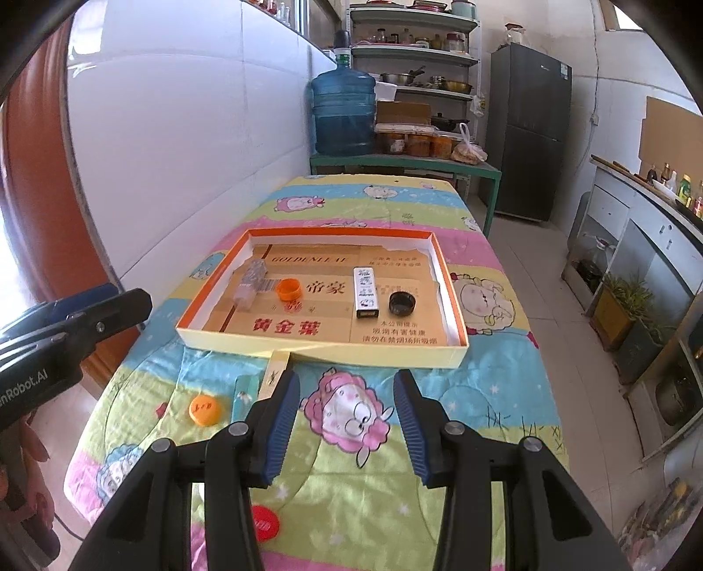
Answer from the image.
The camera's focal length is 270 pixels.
how about the white box at pixel (366,292), is it farther than 220 millimetres from the camera
Reply YES or NO. YES.
Could you check if the orange-rimmed cardboard tray at pixel (454,347) is closer to the camera than 500 millimetres? Reply YES or NO. YES.
Taking depth into account, what's the distance between the orange lid at pixel (204,410) and the orange cap at pixel (289,290)? Answer in a sentence. They're about 179 millimetres apart.
Give me the depth of the orange cap at pixel (289,290). Answer in a sentence. I'd say 332 millimetres.
